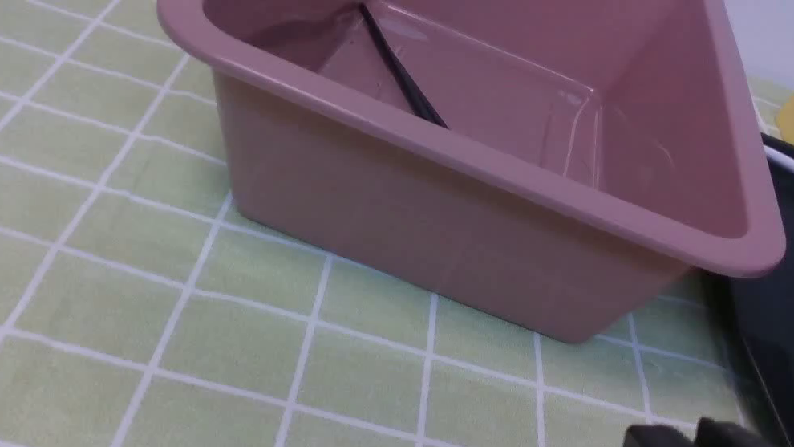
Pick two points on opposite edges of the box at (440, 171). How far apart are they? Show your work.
Real size ~ 21.0 cm
Endpoints: (229, 171), (769, 171)
Size in the image = 769 - 229 = 540 px
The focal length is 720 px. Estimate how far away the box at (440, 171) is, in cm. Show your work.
Distance = focal length * real size / size in the image = 720 * 21.0 / 540 = 28.0 cm
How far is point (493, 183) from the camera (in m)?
0.228
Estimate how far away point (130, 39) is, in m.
0.363
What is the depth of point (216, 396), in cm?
24.3
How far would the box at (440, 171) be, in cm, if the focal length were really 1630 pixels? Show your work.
Distance = focal length * real size / size in the image = 1630 * 21.0 / 540 = 63.4 cm
